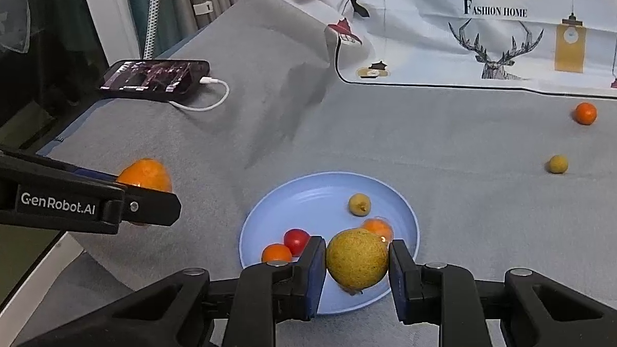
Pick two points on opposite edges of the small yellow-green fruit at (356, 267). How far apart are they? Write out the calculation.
True size ≈ 2.3 cm
Opposite edges: (355, 293), (358, 227)
Apparent size = √((358 - 355)² + (293 - 227)²) = 66 px
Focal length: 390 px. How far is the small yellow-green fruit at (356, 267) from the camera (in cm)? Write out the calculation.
Distance = focal length × true size / apparent size = 390 × 2.3 / 66 = 13.6 cm
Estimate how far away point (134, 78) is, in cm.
43.1
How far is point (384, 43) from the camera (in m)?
0.777
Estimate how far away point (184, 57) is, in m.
0.485
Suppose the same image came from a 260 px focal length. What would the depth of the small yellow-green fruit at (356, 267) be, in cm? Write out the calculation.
Distance = focal length × true size / apparent size = 260 × 2.3 / 66 = 9.1 cm
